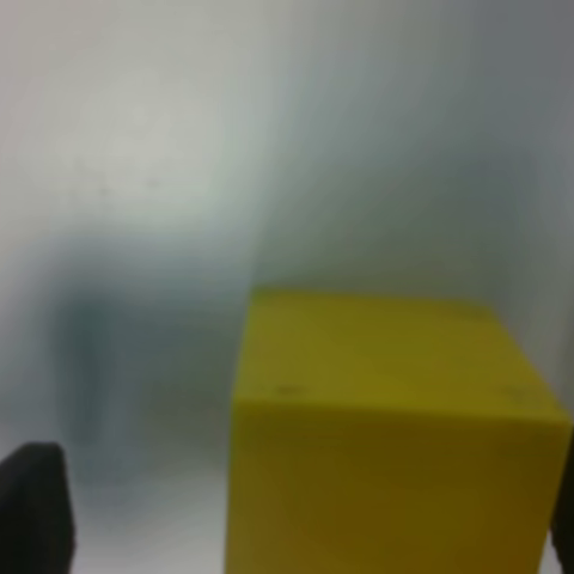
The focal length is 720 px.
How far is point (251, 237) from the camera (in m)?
0.12
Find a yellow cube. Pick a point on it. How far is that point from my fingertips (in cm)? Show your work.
Where the fingertips would meet: pixel (304, 476), depth ≈ 12.0 cm
Yellow cube: pixel (392, 431), depth ≈ 9.7 cm
Ahead = object depth − fingertip depth = 9.7 − 12.0 = -2.3 cm
Right of the fingertips ≈ 1.1 cm
Down from the fingertips ≈ -1.2 cm
Total distance = √(ahead² + right² + down²) = √((-2.3)² + 1.1² + (-1.2)²) = 2.8 cm
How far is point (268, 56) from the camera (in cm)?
11.1
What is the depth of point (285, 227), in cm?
12.0
